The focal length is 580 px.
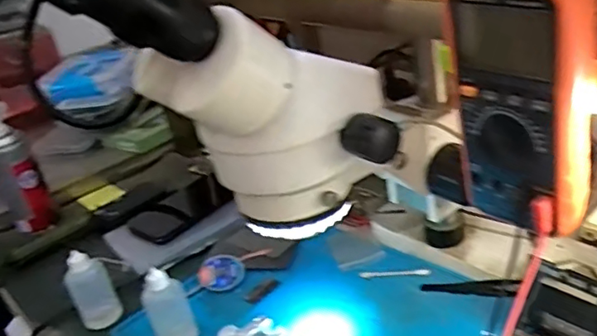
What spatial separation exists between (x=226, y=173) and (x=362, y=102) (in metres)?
0.112

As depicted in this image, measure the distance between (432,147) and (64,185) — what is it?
1.953ft

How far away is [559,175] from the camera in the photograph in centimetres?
35.0

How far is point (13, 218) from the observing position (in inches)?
33.10

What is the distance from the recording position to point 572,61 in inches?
12.44

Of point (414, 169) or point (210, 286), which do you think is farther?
point (210, 286)

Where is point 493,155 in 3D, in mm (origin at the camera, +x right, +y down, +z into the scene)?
(137, -9, 389)

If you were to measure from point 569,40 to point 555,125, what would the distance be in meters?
0.054

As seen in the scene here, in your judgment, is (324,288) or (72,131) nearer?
(324,288)

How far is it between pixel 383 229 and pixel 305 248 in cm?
9.3

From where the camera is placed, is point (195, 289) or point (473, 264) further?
point (195, 289)

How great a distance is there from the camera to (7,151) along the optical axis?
0.793 m

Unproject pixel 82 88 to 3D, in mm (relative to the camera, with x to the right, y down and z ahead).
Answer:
(-317, -118, 918)

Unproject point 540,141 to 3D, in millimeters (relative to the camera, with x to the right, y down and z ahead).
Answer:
(154, -17, 350)

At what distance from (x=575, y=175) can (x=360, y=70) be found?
0.528 ft

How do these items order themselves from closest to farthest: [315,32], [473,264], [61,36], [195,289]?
[473,264] → [195,289] → [315,32] → [61,36]

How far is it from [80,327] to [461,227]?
0.404m

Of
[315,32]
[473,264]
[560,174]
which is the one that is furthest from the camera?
[315,32]

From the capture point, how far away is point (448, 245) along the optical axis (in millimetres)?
588

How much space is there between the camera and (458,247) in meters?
0.582

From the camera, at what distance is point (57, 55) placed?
1.150 metres

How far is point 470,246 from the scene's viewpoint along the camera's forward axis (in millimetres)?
579

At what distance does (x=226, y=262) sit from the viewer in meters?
0.646
